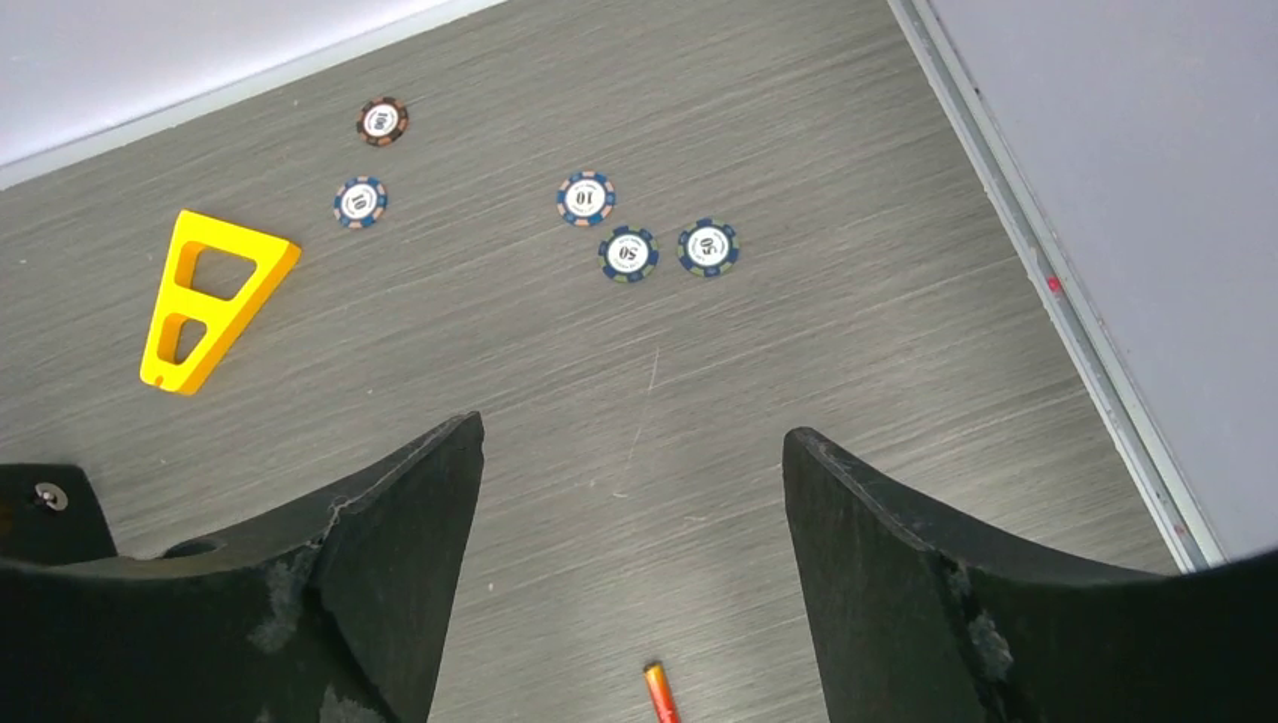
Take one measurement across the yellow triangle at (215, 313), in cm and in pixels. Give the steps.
True size ≈ 12.3 cm
Edges: (192, 394), (241, 226)
Apparent size = √((241 - 192)² + (394 - 226)²) = 175 px
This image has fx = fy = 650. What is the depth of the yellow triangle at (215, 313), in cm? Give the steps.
Distance from the camera = focal length × true size / apparent size = 650 × 12.3 / 175 = 45.7 cm
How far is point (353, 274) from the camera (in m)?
0.46
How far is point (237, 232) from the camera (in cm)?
46.2
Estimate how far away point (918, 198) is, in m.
0.42
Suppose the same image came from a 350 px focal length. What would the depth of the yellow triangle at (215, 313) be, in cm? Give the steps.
Distance from the camera = focal length × true size / apparent size = 350 × 12.3 / 175 = 24.6 cm
